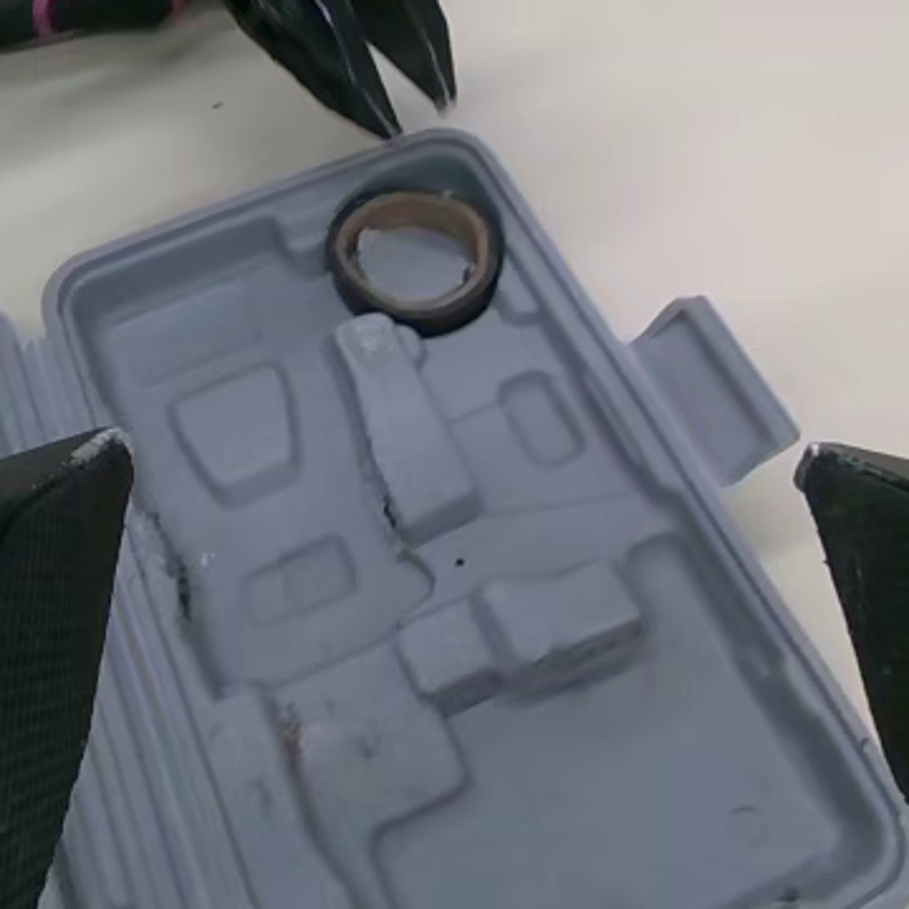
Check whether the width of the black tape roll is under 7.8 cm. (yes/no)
Yes.

